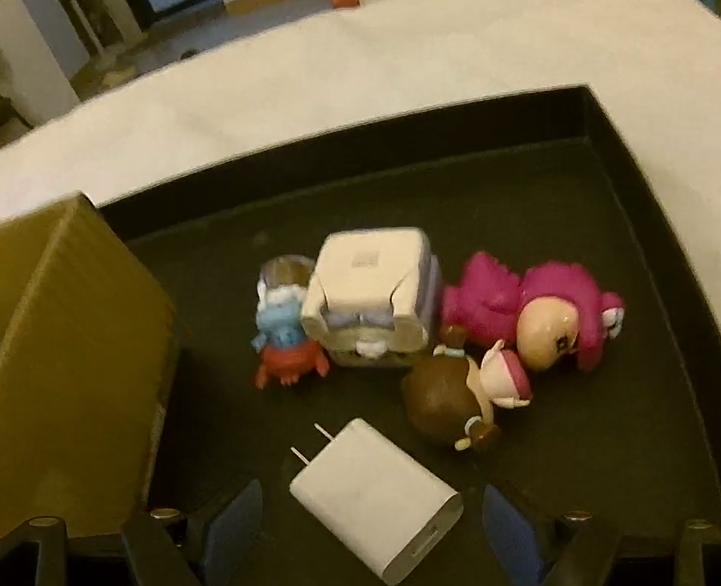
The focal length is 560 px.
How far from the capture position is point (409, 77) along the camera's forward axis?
403 millimetres

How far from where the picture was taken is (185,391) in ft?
0.787

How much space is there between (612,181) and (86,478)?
0.257 meters

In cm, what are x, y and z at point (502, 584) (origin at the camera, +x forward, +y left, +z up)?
(14.9, -4.3, -8.7)

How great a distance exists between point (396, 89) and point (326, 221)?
16.0 centimetres

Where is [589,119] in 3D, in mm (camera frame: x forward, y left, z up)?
(263, -117, 92)

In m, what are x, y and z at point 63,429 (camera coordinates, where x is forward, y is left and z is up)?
(0.161, 0.098, -0.042)

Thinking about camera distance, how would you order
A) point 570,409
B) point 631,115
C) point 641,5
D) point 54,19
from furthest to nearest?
point 54,19
point 641,5
point 631,115
point 570,409

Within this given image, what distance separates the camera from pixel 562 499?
6.36 inches

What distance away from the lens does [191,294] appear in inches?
11.16

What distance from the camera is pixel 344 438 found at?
17.8 centimetres

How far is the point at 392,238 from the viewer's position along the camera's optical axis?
20.2 cm

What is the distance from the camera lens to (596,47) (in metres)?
0.365

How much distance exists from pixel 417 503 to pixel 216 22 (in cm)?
274.7

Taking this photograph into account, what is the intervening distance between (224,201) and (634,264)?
0.222m

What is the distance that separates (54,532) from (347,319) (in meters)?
0.130

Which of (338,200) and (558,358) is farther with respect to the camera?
(338,200)

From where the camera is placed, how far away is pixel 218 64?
0.569m

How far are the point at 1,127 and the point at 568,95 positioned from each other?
1.720 metres

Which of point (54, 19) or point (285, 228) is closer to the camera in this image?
point (285, 228)

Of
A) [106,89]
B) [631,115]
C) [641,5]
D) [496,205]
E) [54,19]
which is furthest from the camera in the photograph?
[54,19]

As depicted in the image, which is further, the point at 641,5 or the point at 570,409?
the point at 641,5

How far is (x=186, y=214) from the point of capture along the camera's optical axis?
32.3cm
